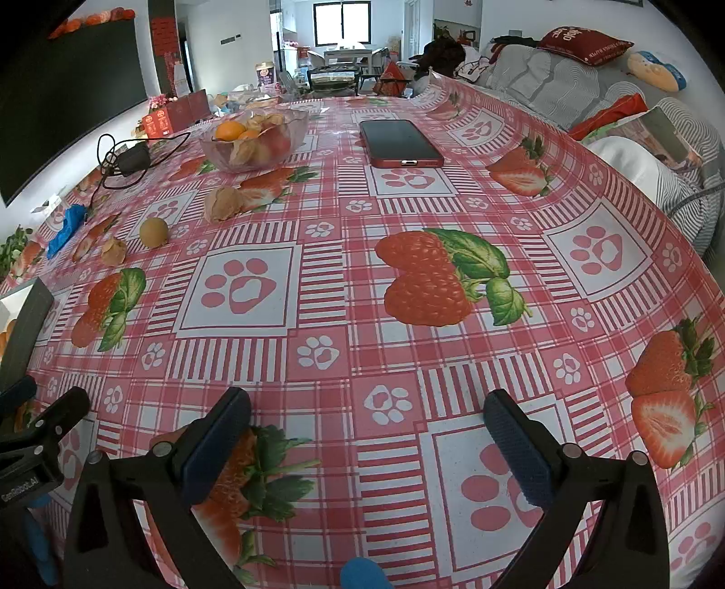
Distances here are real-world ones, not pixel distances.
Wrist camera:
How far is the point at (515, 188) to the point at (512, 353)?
about 0.178 meters
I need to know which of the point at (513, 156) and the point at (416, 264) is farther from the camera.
the point at (513, 156)
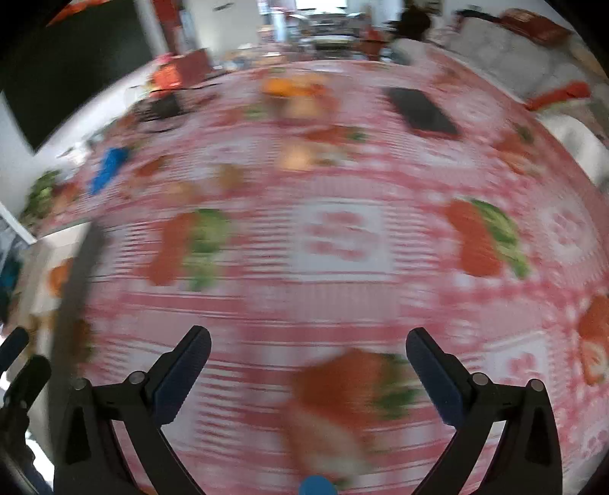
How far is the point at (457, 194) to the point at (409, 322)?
about 0.131 meters
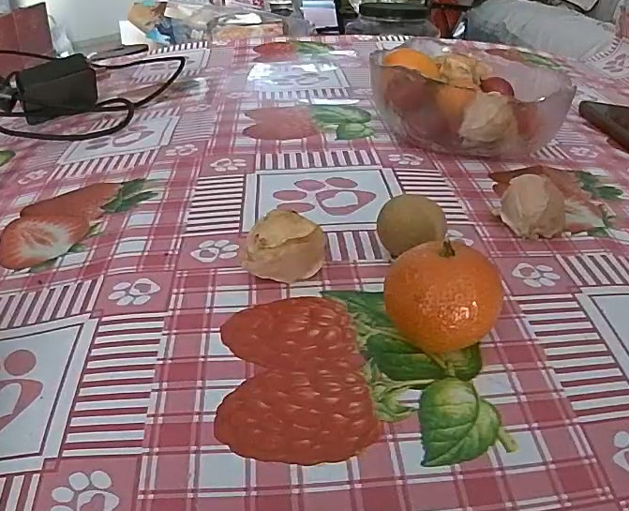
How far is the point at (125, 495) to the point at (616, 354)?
about 0.162 meters
